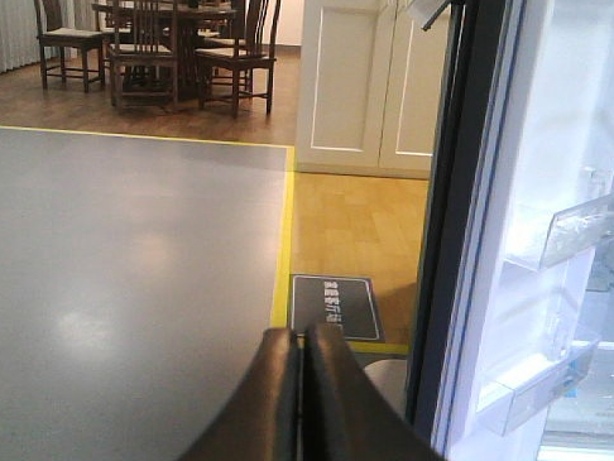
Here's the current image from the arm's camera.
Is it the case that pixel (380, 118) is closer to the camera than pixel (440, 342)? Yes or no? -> No
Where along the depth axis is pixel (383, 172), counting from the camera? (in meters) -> 3.77 m
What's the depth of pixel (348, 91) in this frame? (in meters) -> 3.59 m
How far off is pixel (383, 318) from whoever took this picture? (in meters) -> 2.05 m
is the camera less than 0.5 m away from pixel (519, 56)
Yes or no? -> No
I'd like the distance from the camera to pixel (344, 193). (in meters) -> 3.26 m
